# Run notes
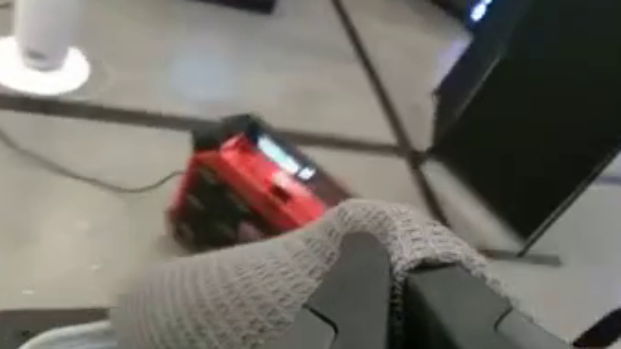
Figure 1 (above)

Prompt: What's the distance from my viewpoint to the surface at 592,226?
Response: Maybe 8.2 ft.

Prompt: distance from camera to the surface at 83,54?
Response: About 6.8 ft.

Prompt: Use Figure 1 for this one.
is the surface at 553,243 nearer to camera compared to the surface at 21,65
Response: no

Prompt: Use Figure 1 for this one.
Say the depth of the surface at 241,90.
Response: Around 7.5 ft.

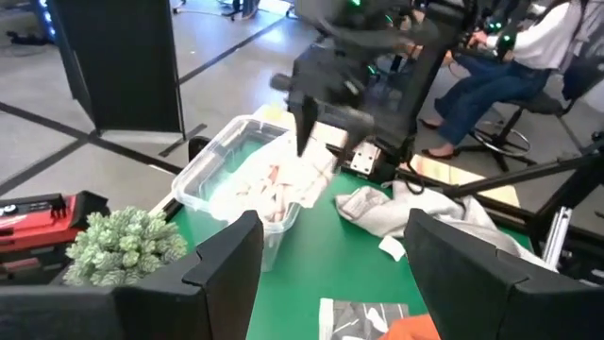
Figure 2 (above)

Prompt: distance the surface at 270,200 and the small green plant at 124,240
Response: Just about 0.7 ft.

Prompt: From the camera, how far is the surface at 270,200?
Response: About 1.7 ft.

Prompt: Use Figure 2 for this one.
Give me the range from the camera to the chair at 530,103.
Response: The depth is 6.6 ft.

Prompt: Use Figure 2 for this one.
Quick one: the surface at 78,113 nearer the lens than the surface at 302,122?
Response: no

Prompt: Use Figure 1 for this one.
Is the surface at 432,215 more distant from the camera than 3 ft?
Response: yes

